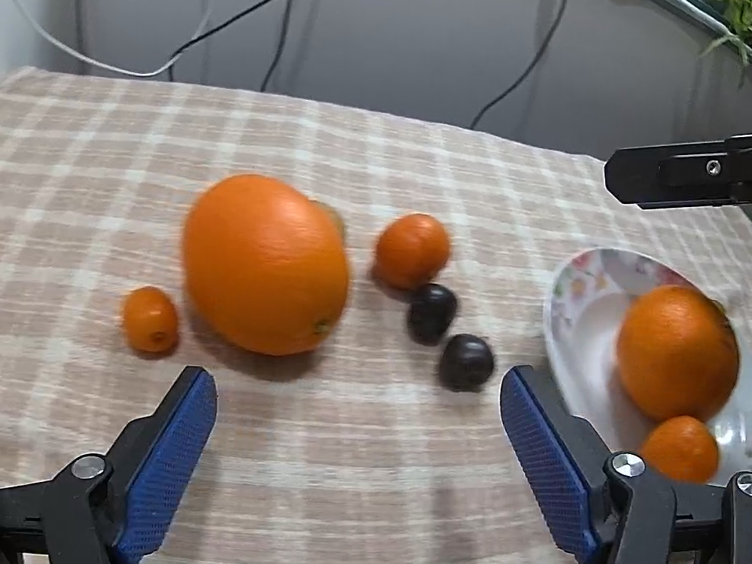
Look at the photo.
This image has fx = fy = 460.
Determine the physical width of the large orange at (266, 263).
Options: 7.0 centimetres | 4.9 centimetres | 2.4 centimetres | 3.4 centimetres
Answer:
7.0 centimetres
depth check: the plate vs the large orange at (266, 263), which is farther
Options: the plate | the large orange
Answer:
the plate
